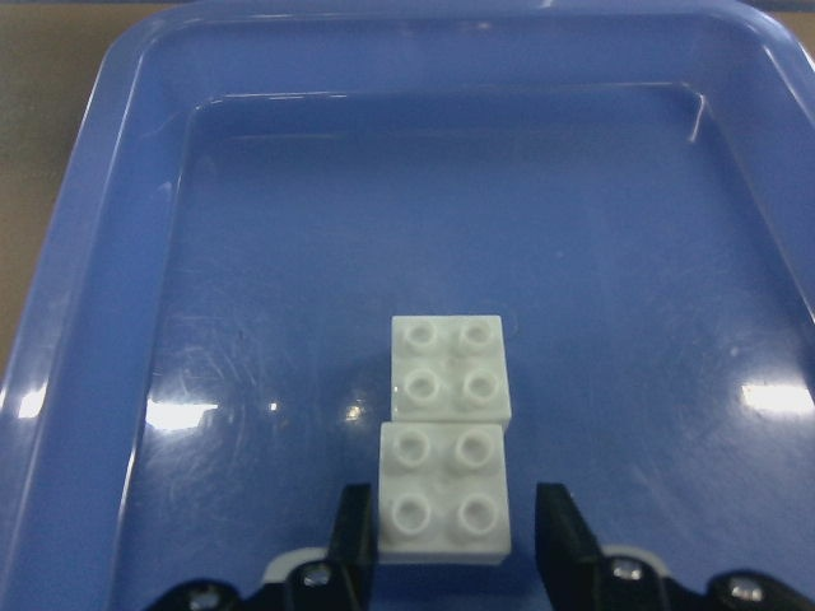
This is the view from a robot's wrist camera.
The in-plane displacement between the gripper axis and the tray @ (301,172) amounts to 0.054 metres to the left and 0.101 metres up.
The tray sits 0.229 metres from the camera.
